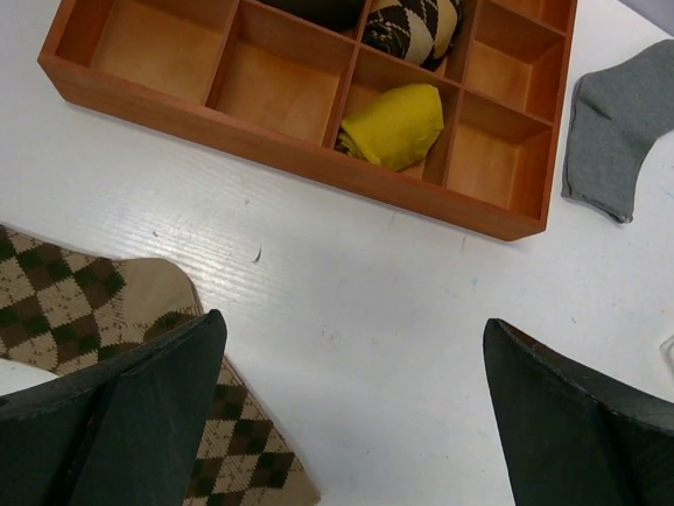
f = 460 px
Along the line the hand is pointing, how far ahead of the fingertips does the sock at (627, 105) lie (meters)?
Roughly 0.332 meters ahead of the tips.
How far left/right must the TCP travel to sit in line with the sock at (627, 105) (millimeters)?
Estimate: 254 millimeters to the right.
